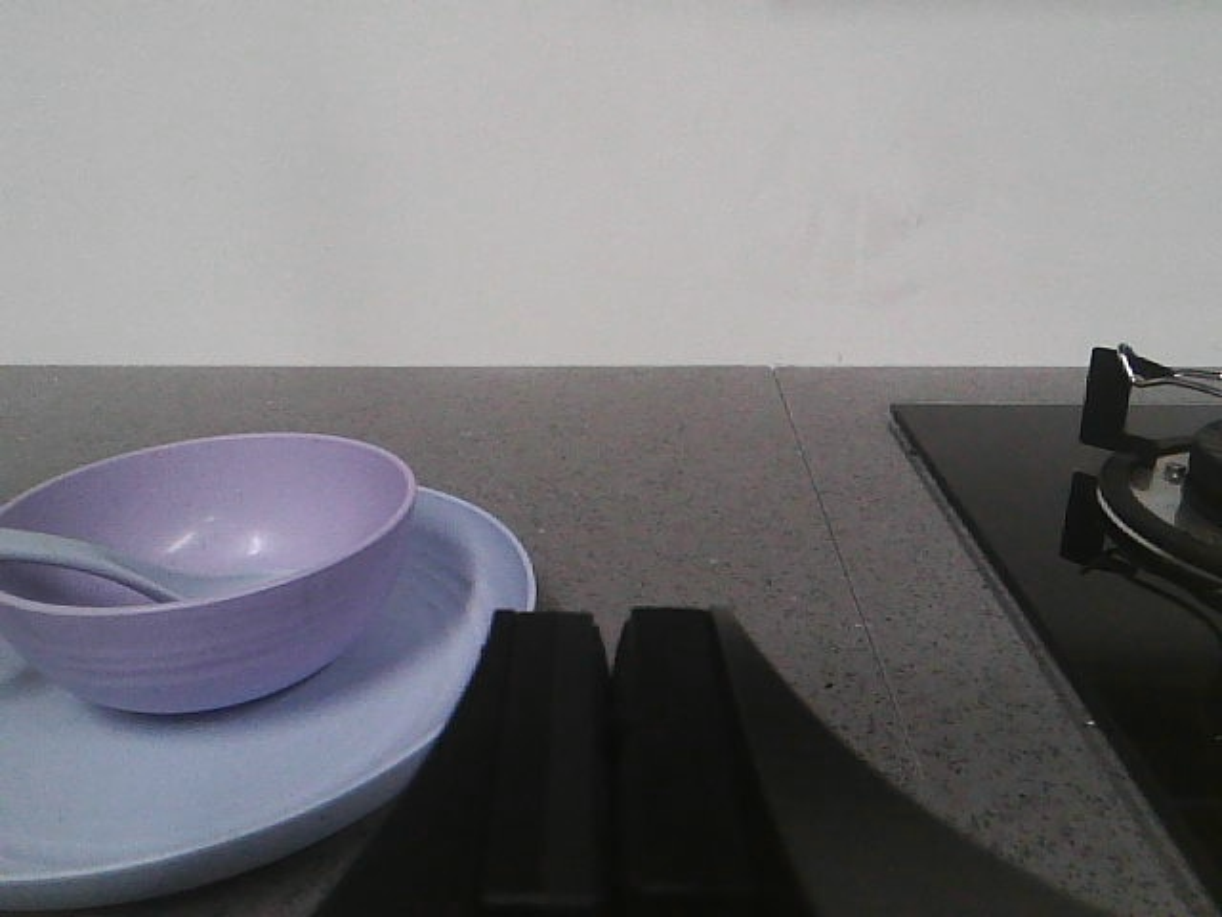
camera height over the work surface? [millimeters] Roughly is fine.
191 mm

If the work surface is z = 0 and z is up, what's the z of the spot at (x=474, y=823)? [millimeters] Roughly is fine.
135 mm

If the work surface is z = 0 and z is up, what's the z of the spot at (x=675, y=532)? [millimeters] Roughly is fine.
0 mm

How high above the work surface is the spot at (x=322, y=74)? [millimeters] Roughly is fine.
194 mm

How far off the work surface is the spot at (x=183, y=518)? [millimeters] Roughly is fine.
35 mm

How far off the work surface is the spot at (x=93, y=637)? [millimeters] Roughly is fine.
52 mm

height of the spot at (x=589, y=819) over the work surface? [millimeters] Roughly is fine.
135 mm

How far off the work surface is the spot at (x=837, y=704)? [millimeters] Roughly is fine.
0 mm

